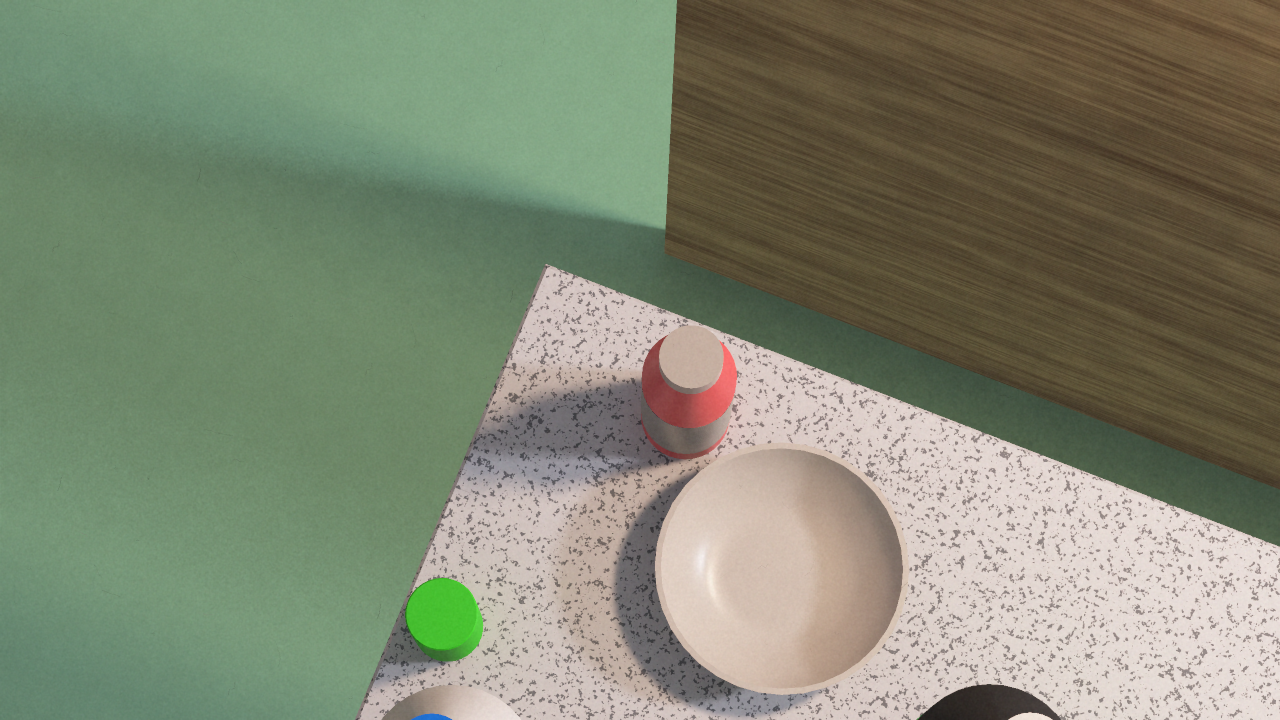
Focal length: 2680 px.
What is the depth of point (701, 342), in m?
1.24
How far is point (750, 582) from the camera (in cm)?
135.2
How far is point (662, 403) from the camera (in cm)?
127.2
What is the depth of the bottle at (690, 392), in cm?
126.8
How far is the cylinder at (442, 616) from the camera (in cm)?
137.2
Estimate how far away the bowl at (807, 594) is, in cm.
133.5
